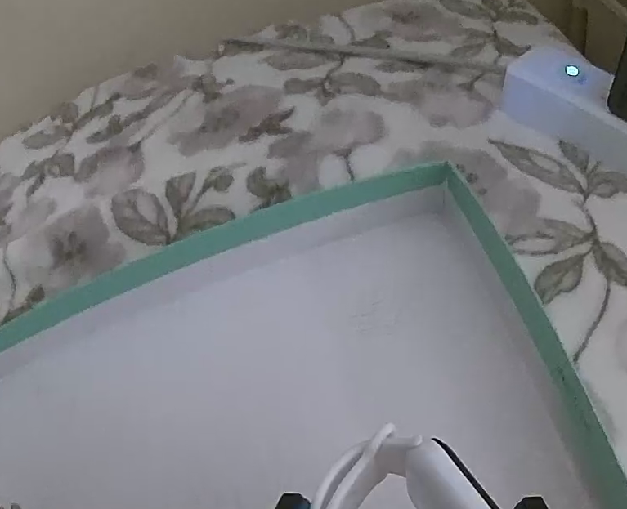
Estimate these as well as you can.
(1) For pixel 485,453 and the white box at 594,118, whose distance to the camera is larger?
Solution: The white box at 594,118 sits farther back.
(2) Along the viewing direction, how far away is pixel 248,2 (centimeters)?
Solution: It's roughly 41.9cm from the lens.
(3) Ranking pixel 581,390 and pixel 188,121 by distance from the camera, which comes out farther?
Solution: Pixel 188,121 lies farther out.
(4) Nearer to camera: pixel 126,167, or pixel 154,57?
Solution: That's pixel 126,167.
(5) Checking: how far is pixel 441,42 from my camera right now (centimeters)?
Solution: Approximately 33.7cm.
